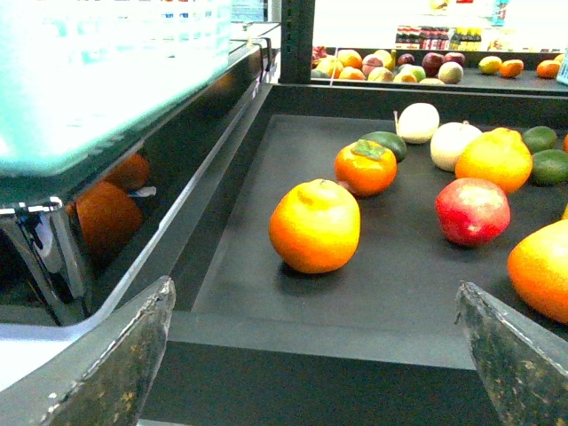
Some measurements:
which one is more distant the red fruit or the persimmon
persimmon
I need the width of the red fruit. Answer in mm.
78
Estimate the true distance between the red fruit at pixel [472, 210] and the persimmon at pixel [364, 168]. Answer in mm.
158
